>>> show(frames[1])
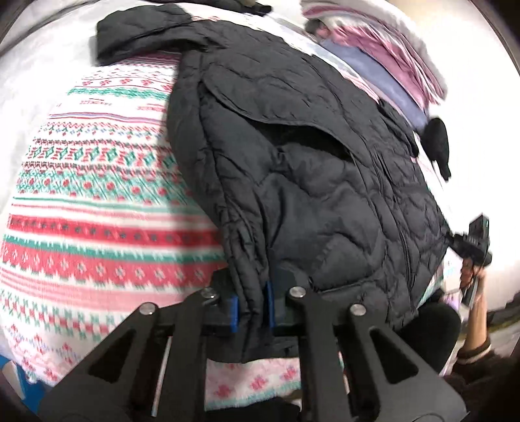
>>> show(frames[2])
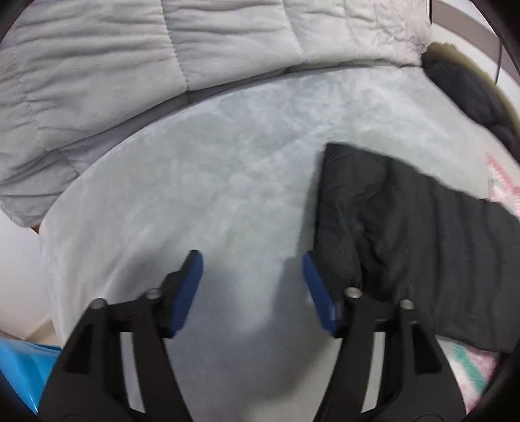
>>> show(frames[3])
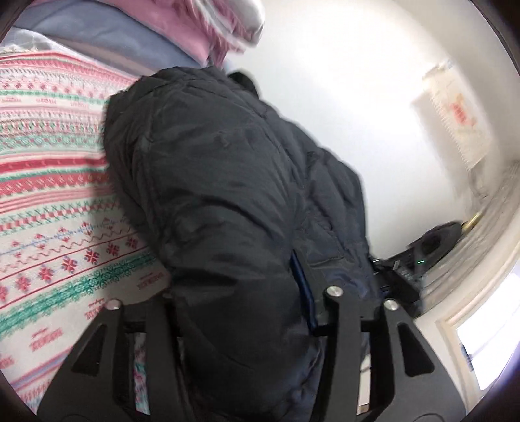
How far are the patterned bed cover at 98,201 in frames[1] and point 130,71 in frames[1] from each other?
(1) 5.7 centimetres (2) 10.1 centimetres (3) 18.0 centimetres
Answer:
(3) 18.0 centimetres
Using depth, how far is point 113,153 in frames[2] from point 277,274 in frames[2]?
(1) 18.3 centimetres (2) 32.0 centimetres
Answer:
(1) 18.3 centimetres
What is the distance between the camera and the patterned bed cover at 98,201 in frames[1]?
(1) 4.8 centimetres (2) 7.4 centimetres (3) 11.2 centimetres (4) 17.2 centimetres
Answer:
(3) 11.2 centimetres
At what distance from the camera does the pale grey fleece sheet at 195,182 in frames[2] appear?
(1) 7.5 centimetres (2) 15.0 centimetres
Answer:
(2) 15.0 centimetres
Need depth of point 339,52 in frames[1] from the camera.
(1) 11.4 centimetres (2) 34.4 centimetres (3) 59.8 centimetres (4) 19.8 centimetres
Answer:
(3) 59.8 centimetres
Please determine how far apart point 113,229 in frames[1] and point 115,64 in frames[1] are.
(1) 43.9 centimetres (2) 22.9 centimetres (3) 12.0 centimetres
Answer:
(2) 22.9 centimetres
